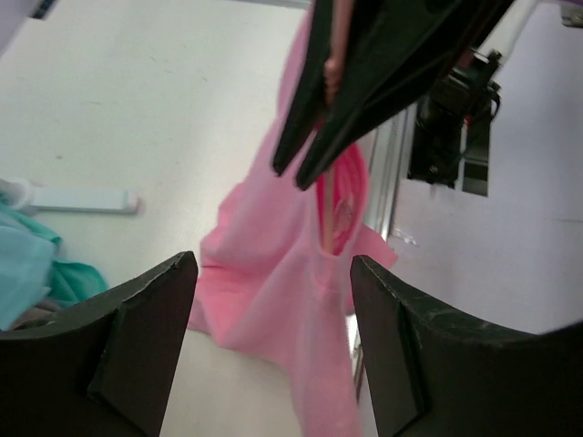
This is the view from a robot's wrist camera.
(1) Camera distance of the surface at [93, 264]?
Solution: 50.0 centimetres.
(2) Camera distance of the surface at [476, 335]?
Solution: 6.7 centimetres.
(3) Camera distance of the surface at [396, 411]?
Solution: 9.0 centimetres.
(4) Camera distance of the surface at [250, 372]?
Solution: 43.8 centimetres.
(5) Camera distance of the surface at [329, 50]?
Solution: 12.0 centimetres.
